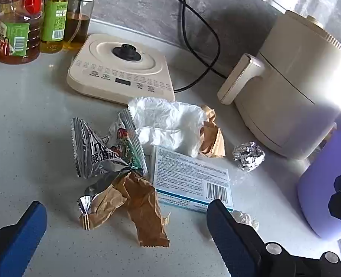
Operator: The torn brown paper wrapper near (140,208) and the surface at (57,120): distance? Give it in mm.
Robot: Somewhere around 159 mm.
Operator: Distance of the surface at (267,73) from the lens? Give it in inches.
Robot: Estimated at 15.8 in.
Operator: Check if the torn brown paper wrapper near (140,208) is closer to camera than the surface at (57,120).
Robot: yes
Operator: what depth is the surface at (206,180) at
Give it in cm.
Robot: Maybe 26.7 cm.
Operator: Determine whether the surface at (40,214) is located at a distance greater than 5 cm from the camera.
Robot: yes
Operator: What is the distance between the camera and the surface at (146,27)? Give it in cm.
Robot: 47.6 cm.
